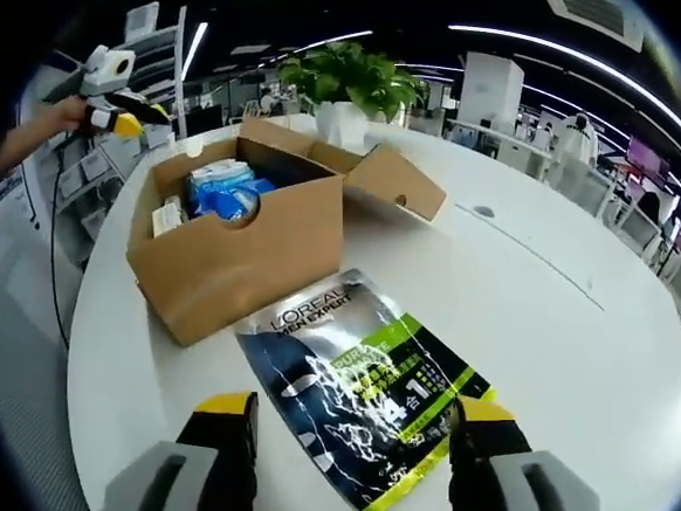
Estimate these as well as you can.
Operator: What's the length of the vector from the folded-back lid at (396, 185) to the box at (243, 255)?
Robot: 136 millimeters
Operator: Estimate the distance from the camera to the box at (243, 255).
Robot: 153 millimeters
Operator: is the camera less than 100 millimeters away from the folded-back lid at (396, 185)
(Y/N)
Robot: N
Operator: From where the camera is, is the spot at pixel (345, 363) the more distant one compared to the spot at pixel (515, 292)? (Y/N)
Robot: N
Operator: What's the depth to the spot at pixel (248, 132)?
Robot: 363 millimeters
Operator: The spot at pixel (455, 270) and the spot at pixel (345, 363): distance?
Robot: 151 millimeters
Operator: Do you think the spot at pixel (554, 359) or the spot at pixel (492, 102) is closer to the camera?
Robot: The spot at pixel (554, 359)
